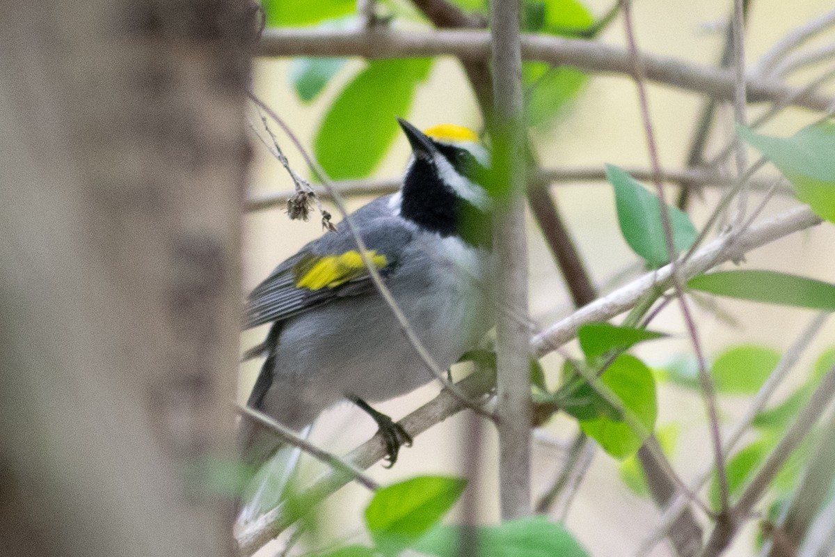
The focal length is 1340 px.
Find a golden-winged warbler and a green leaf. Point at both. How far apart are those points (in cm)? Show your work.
Golden-winged warbler: pixel (351, 309), depth ~ 36.3 cm
Green leaf: pixel (367, 116), depth ~ 36.7 cm
Difference across the image ~ 5.3 cm
Depth difference = 36.7 - 36.3 = 0.4 cm
Total distance = sqrt(difference across the image**2 + depth difference**2) = sqrt(5.3**2 + 0.4**2) = 5.3 cm
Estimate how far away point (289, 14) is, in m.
0.36
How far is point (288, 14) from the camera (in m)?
0.36
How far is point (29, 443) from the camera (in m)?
0.18
